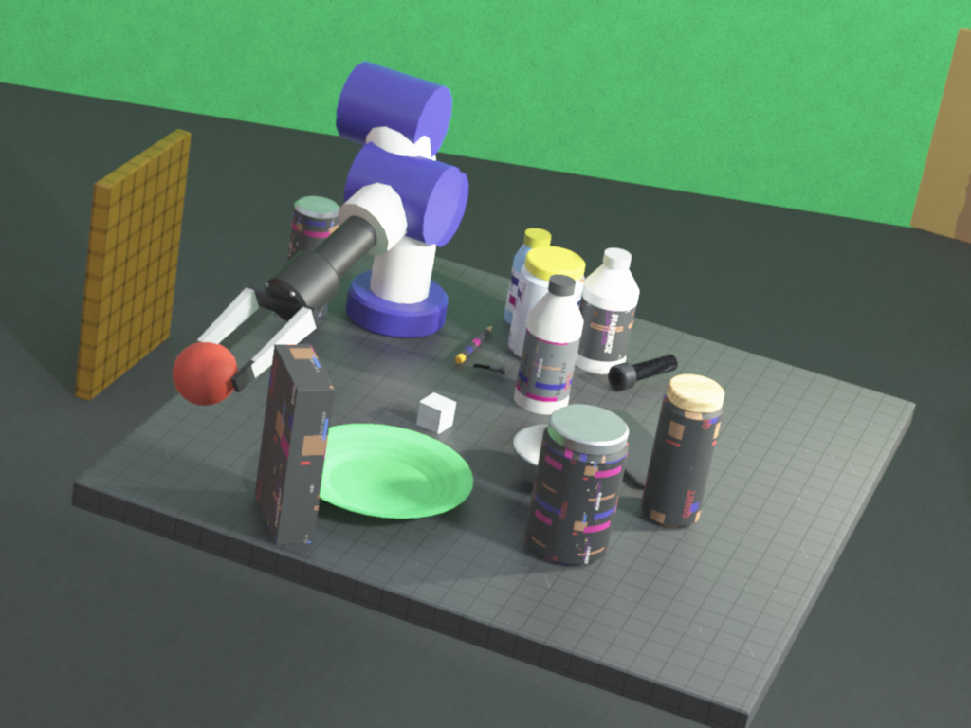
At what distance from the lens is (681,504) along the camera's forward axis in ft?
8.588

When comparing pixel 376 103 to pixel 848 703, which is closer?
pixel 376 103

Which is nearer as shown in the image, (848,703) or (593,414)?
(593,414)

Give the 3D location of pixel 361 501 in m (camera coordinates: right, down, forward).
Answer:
(-0.125, 0.139, 2.579)

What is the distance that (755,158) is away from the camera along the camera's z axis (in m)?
5.806

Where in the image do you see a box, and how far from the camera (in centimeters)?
(294, 443), 243.9 centimeters

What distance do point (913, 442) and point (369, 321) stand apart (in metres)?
2.230

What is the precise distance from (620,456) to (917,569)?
2.111m

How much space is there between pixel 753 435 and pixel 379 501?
0.485 meters

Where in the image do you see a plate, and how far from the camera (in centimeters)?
(392, 472), 264.1 centimeters

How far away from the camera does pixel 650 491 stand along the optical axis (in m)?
2.629

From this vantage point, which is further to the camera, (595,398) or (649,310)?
(649,310)

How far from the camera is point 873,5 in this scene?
5.628 meters

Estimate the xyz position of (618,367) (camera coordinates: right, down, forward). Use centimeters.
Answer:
(15.0, 0.4, 287.6)

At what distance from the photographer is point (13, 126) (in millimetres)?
5592

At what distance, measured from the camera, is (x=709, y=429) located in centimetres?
258.3

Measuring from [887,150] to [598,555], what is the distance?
340.4 centimetres

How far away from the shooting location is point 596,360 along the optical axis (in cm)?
291.3

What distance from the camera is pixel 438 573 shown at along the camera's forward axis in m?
2.490
